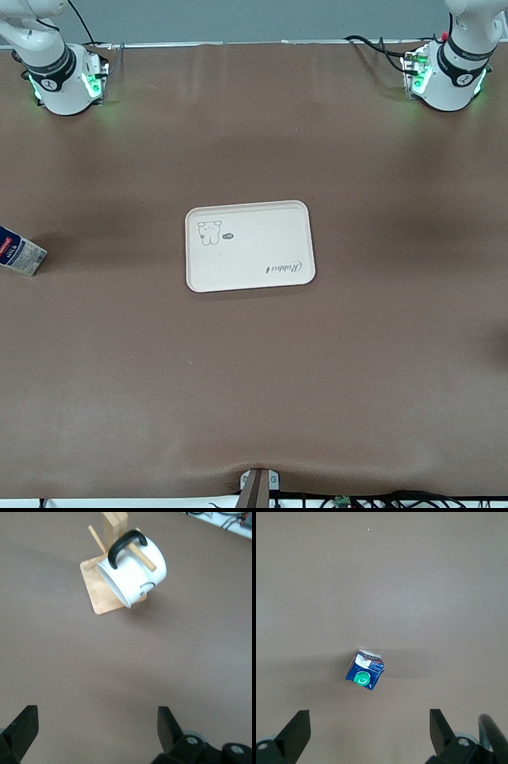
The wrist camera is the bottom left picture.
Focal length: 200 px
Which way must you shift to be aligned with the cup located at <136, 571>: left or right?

right

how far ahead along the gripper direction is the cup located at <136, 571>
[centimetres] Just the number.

16.7

